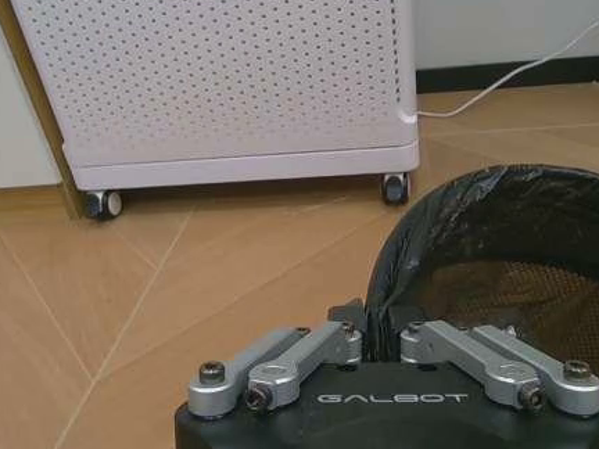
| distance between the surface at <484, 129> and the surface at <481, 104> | 12.8 cm |
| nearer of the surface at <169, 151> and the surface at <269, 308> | The surface at <269, 308> |
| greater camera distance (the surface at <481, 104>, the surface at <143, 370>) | The surface at <481, 104> |
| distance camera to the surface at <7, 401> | 62.2 cm |
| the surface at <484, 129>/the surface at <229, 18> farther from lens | The surface at <484, 129> |
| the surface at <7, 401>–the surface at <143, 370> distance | 14.3 cm |
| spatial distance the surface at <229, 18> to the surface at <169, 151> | 23.1 cm |
